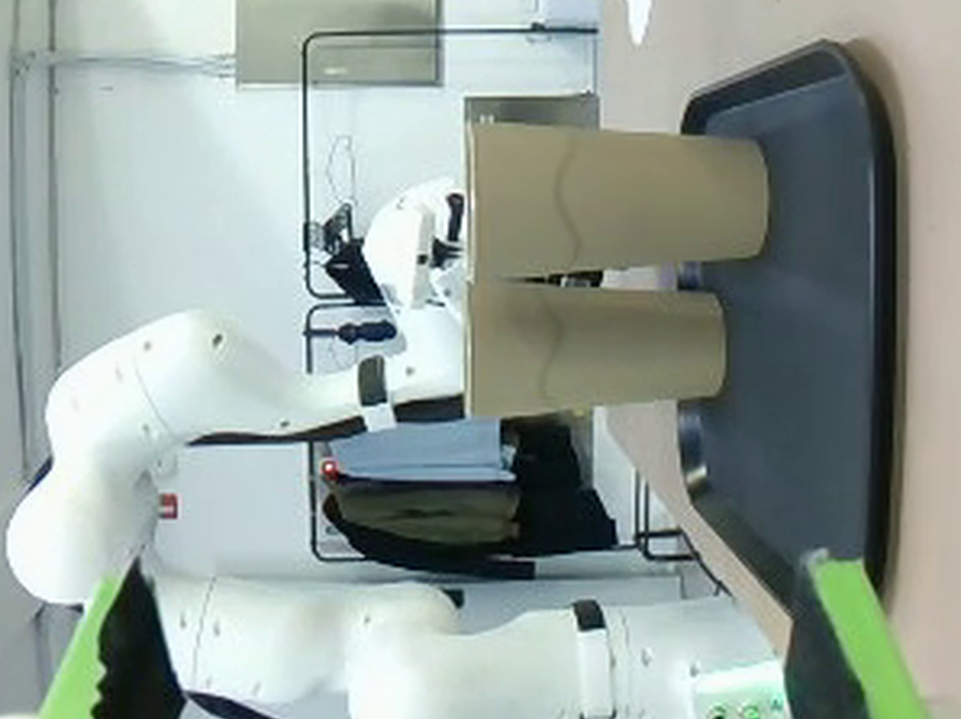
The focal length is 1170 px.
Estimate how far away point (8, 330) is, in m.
4.01
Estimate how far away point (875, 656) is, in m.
0.11
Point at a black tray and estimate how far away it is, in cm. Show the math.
Position in the image: (788, 453)
Endpoints: (786, 59), (786, 598)
Span in the image = 598 − 59 = 539 px
True span ≈ 26.1 cm
Distance = focal length × true span ÷ span in the image = 1170 × 26.1 ÷ 539 = 56.7 cm
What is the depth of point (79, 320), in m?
4.29
